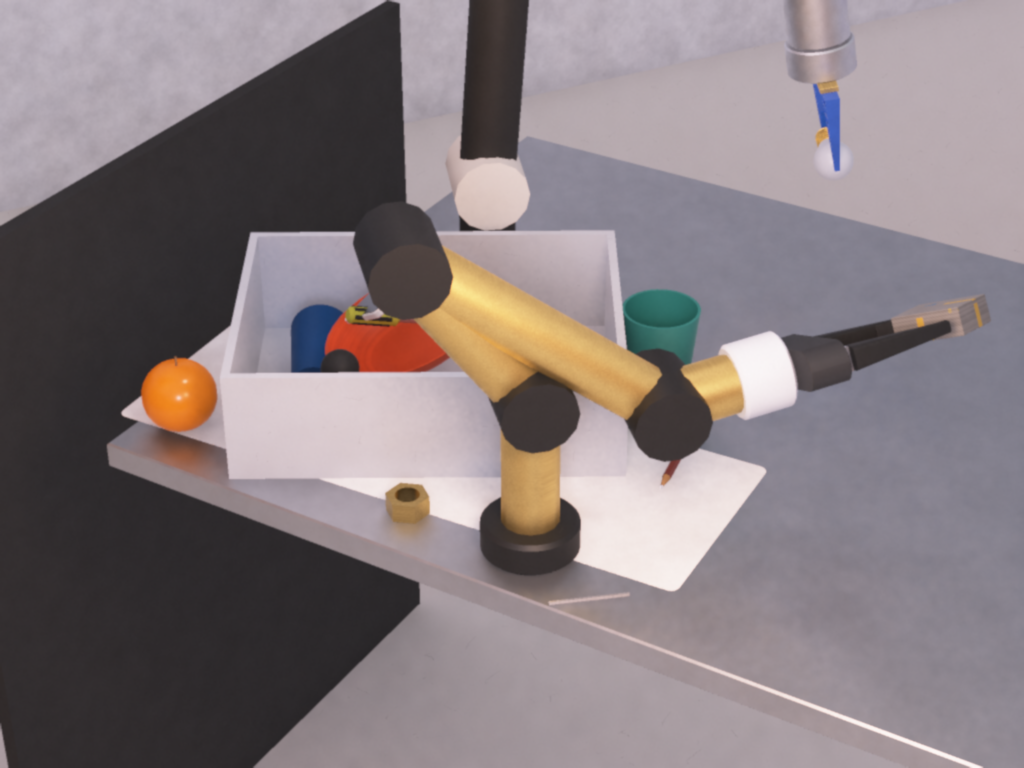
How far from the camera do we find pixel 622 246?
8.131ft

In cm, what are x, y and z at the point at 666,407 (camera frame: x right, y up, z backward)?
(13.9, -2.1, -184.4)

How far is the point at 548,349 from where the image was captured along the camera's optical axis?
1.81m

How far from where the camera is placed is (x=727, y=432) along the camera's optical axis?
213.7 centimetres

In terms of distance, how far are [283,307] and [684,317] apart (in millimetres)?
459

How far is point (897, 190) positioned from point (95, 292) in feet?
8.41

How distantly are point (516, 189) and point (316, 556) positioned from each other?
881 millimetres

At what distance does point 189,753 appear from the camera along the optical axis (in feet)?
9.28

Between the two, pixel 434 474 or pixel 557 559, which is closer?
pixel 557 559

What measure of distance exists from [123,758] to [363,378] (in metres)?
0.92

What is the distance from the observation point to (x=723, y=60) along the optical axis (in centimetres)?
513.7

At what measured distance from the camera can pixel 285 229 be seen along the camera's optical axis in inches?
105.26

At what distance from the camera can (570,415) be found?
6.072 ft

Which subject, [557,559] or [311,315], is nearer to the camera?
[557,559]

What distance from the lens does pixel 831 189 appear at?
453.9 centimetres

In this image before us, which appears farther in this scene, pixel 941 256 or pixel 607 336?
pixel 941 256

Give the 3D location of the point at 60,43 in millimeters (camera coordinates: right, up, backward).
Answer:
(-954, 719, -4337)
